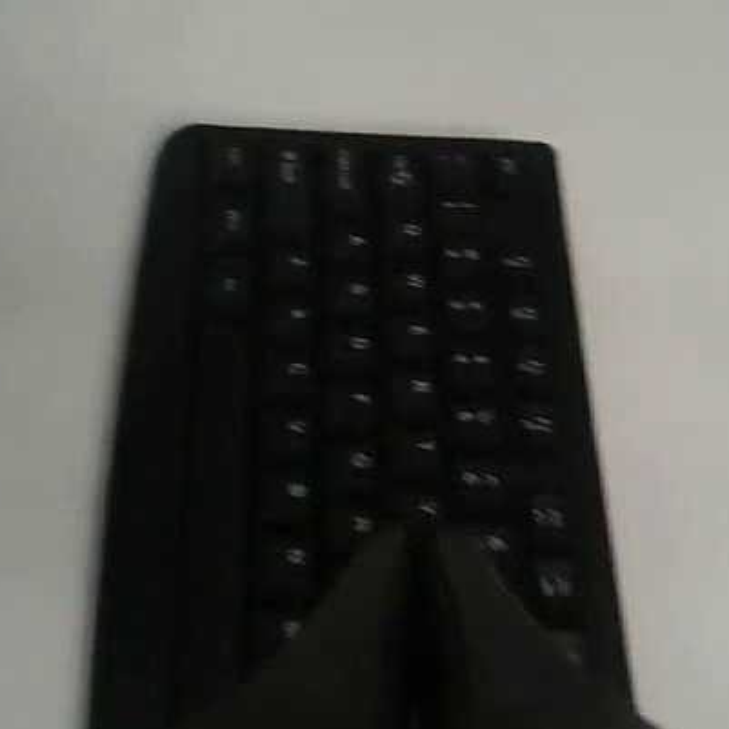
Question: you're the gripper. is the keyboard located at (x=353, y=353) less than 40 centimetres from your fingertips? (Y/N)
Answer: Y.

